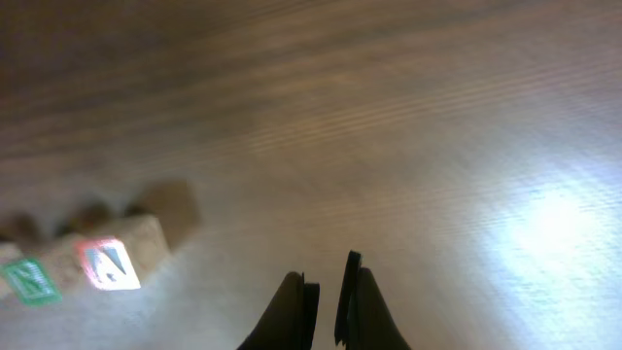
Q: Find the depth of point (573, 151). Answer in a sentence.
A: The range from the camera to point (573, 151) is 14.7 cm.
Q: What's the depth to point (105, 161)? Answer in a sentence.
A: Point (105, 161) sits 18.8 cm from the camera.
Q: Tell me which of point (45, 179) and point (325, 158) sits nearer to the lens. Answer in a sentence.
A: Looking at point (45, 179) and point (325, 158), what sits nearer the lens is point (325, 158).
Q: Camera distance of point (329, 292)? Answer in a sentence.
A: Measured from the camera, point (329, 292) is 19.1 cm away.
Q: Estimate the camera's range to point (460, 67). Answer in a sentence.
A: Point (460, 67) sits 14.5 cm from the camera.
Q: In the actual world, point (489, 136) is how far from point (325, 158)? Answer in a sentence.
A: The direct distance between point (489, 136) and point (325, 158) works out to 8.1 cm.
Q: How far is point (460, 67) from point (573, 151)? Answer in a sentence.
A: As the crow flies, point (460, 67) to point (573, 151) is 6.7 cm.
